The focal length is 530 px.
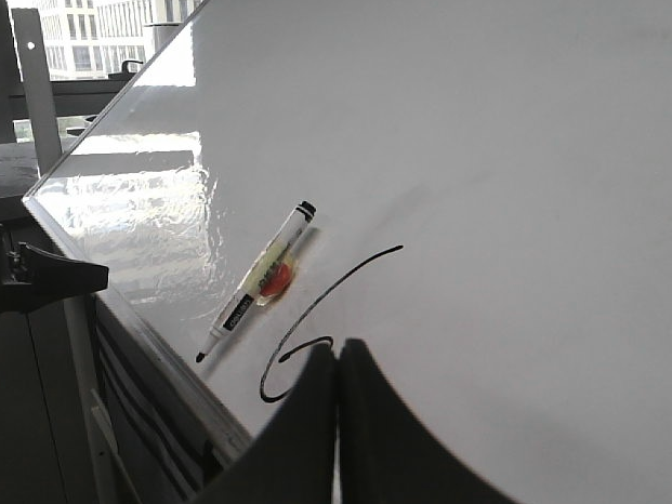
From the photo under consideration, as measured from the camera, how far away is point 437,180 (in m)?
0.368

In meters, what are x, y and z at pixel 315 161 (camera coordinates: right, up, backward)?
(-0.018, 0.080, -0.469)

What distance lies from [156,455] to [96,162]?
1.465ft

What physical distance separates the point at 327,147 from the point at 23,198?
678 millimetres

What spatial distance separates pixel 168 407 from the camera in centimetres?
43.2

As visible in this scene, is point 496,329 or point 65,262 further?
point 65,262

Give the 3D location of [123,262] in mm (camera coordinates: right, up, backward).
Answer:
(-226, -11, -570)

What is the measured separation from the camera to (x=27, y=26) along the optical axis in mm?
827

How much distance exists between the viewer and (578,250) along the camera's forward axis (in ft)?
0.911

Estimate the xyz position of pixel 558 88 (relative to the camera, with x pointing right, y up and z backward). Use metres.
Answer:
(0.148, 0.109, -0.351)

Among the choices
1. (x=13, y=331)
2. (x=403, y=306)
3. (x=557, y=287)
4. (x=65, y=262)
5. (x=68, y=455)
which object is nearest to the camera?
(x=557, y=287)

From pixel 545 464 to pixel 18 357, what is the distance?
1.092 metres

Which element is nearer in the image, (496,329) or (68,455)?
(496,329)

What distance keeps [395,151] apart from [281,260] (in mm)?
123

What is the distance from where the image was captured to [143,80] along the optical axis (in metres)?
0.900

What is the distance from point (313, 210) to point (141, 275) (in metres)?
0.232

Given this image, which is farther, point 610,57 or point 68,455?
point 68,455

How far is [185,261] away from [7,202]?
607mm

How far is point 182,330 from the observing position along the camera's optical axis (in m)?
0.439

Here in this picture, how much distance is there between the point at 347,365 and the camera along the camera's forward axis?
0.100m

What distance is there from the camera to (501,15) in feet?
1.416

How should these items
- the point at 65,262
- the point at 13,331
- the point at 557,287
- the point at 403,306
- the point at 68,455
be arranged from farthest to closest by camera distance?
the point at 68,455
the point at 13,331
the point at 65,262
the point at 403,306
the point at 557,287

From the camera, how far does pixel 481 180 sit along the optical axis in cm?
34.5
